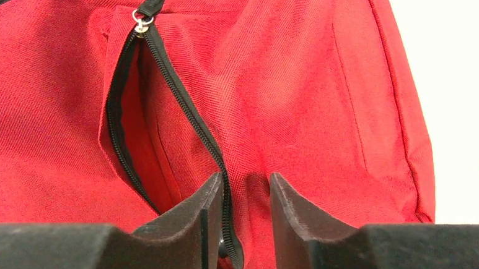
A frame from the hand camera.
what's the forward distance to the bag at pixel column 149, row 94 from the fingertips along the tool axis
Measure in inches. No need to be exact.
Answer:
3 inches
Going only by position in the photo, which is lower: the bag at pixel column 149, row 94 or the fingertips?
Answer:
the fingertips
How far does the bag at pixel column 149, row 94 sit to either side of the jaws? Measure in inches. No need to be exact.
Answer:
left by 3 inches
